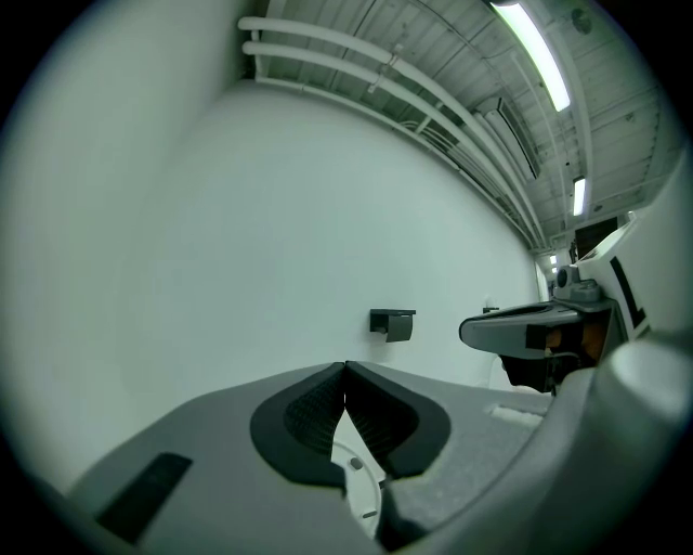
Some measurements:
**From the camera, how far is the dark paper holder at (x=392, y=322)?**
I'd say 25.6in.

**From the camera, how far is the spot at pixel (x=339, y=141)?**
I'd say 34.6in.

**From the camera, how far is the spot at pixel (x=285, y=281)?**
I'd say 24.2in.

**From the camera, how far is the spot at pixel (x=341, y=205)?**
I'd say 31.0in.

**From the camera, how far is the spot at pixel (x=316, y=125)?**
I'd say 32.8in.

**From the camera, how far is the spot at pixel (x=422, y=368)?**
I'd say 32.1in.

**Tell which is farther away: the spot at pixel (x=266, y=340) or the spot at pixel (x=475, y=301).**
The more distant is the spot at pixel (x=475, y=301).

